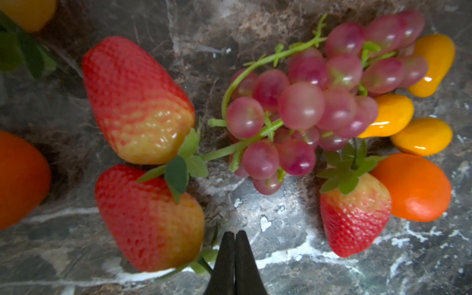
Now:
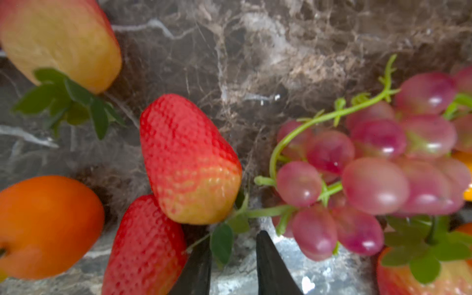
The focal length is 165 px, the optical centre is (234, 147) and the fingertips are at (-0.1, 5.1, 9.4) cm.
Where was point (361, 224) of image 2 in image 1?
[298, 150]
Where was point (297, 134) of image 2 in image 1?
[244, 77]
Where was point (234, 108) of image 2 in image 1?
[187, 60]
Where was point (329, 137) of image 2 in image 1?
[269, 74]
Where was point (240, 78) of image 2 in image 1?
[191, 29]
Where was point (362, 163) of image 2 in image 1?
[292, 88]
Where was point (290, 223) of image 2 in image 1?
[242, 158]
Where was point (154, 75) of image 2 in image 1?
[97, 21]
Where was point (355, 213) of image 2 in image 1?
[295, 143]
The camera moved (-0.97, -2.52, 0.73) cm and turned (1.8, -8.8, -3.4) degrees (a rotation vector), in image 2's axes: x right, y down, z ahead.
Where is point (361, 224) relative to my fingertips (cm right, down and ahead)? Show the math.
Same point in image 1: (298, 150)
Lens distortion: small
Corrected for the turn = (298, 150) rotated by (-1.8, 8.8, 3.4) degrees = (329, 161)
Disparity in y = 161 - 224 = -63 px
Pixels from centre = 161 - 147 = 14 px
Depth = (focal length * move down - pixels from centre * move ahead) / disparity = (165 * (-2.52) - 14 * 0.73) / (-63) = (-415.8 - 10.22) / (-63) = -426.02 / (-63) = 6.8 cm
Right of the camera: about 5.2 cm
Down from the camera: about 3.0 cm
From the fingertips = (right, down, depth) - fingertips = (5.2, 3.0, 6.8) - (-0.1, 5.1, 9.4) = (5.3, -2.1, -2.6) cm
Would the fingertips close on that exact spot? no
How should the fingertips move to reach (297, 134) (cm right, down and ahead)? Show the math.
Same point in image 1: (244, 77)
Lens distortion: small, but non-square pixels can throw off triangulation
Estimated depth: about 7.9 cm
Right of the camera = (x - centre x) * depth / focal length = (297 - 234) * 7.9 / 165 = 3.0 cm
Down from the camera = (y - centre y) * depth / focal length = (134 - 147) * 7.9 / 165 = -0.6 cm
From the fingertips = (right, down, depth) - fingertips = (3.0, -0.6, 7.9) - (-0.1, 5.1, 9.4) = (3.1, -5.7, -1.5) cm
Would the fingertips close on that exact spot? no
